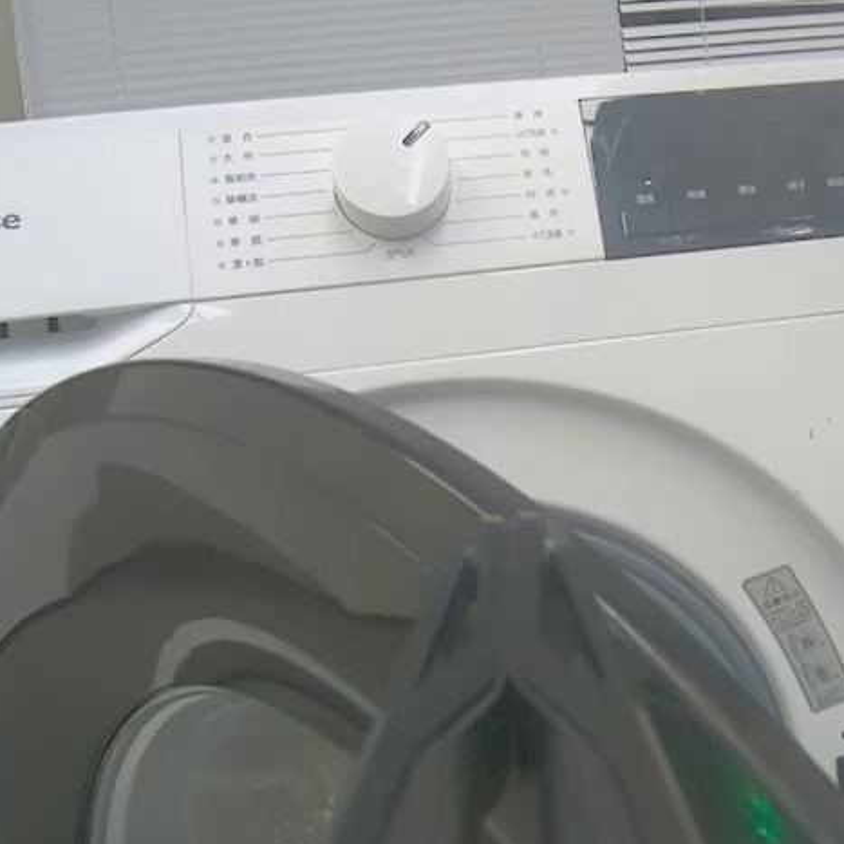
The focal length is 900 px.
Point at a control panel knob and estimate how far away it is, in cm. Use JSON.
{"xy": [394, 188], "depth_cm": 40.0}
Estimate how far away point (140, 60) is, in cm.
110.0
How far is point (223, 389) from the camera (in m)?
0.205
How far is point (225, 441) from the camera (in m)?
0.204
